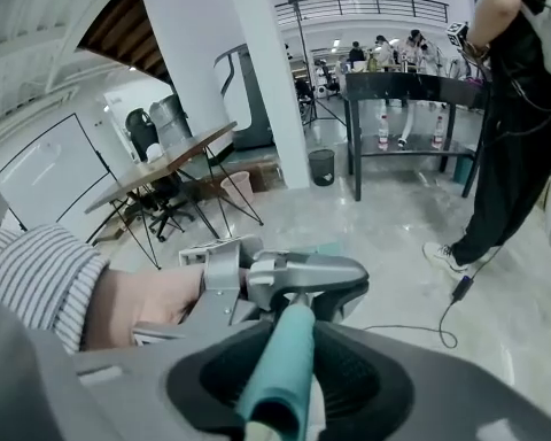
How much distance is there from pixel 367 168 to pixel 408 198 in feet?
1.84

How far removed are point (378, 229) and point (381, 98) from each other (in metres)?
0.80

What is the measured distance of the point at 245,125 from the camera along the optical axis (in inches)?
71.42

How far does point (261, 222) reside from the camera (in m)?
1.38

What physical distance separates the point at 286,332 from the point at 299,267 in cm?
6.8

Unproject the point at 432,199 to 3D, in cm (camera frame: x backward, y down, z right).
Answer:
(-106.3, -19.6, 123.2)

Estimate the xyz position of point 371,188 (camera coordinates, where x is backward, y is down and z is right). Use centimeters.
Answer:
(-135.4, -28.5, 81.8)

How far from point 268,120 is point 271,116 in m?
0.43

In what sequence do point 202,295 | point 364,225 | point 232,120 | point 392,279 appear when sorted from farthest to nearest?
point 232,120 > point 364,225 > point 392,279 > point 202,295

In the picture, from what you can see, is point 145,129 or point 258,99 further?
point 258,99

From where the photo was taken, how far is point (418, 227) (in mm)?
924

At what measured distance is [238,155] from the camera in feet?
6.39

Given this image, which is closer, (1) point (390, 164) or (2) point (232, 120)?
(1) point (390, 164)

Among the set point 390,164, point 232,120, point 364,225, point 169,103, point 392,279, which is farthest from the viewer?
point 169,103

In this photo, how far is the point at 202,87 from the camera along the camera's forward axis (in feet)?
5.03

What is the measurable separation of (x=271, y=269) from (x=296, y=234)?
3.447 ft

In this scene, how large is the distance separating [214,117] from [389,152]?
69.77 inches

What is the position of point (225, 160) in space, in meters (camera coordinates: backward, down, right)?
(-1.960, -0.702, -0.583)

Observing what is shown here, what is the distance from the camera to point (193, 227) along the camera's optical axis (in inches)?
65.89

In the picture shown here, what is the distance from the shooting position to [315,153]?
1.53 meters

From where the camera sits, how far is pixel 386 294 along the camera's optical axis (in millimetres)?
705

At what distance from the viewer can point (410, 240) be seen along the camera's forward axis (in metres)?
0.88

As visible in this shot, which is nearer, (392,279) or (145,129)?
(392,279)
